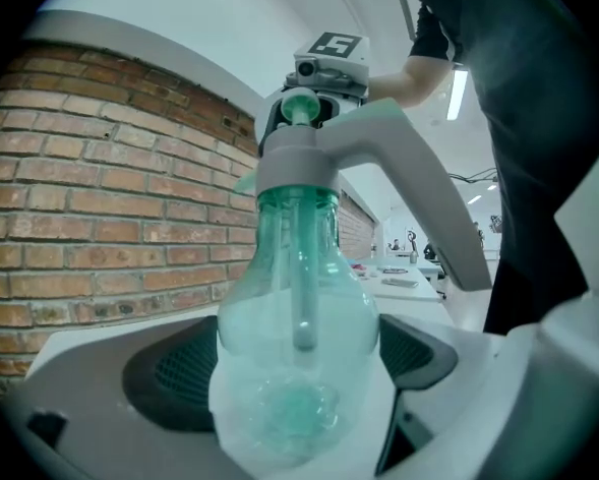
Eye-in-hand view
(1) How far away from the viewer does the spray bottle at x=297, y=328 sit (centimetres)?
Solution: 6.3
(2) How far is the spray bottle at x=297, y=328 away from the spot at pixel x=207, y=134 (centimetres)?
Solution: 57.9
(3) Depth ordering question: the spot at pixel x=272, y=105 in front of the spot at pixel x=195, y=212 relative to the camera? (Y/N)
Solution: Y.
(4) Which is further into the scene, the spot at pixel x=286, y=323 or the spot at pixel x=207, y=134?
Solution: spot at pixel x=207, y=134
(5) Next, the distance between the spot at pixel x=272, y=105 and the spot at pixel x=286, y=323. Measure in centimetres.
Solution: 20.3
